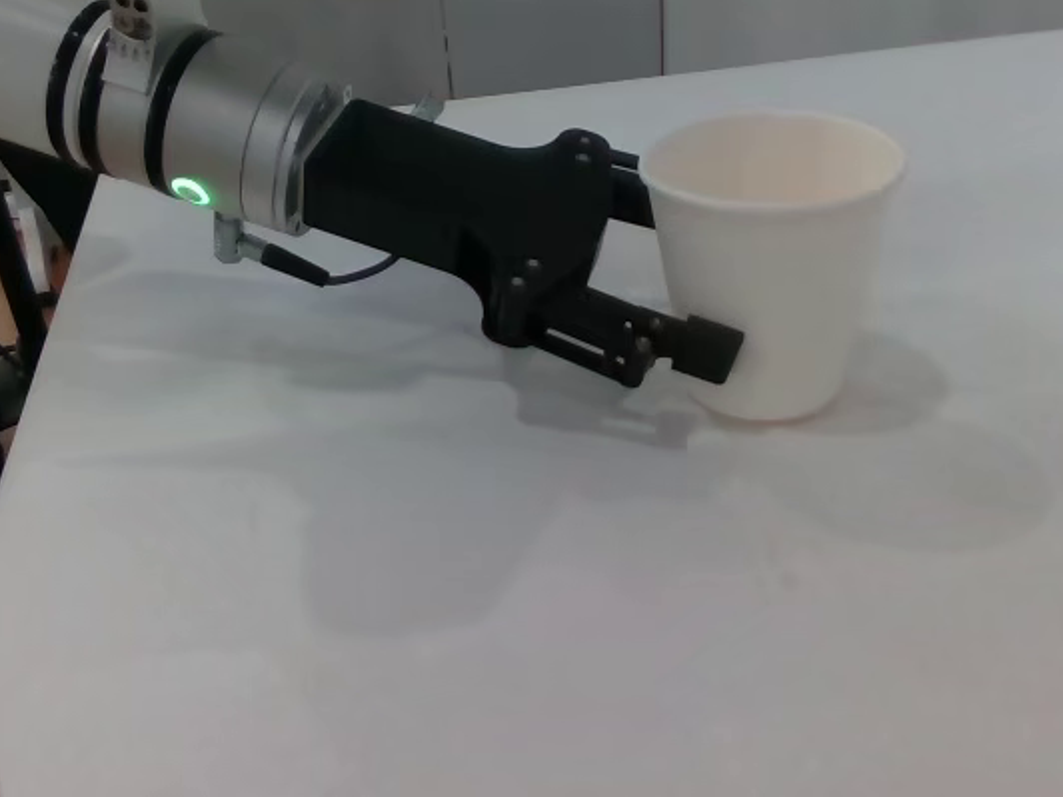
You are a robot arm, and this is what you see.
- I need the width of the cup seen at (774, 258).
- I'd say 64 mm.
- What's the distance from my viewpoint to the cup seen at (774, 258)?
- Estimated at 350 mm.
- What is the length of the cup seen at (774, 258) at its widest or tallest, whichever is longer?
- I make the cup seen at (774, 258) about 101 mm.
